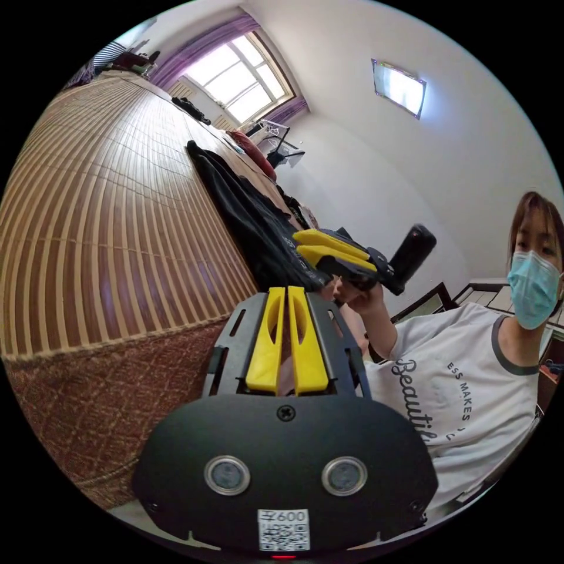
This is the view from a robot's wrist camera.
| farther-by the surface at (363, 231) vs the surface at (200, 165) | 11 feet. |
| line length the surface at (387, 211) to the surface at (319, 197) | 6 feet. |
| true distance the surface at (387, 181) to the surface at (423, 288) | 10 feet. |
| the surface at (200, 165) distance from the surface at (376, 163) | 17 feet. |
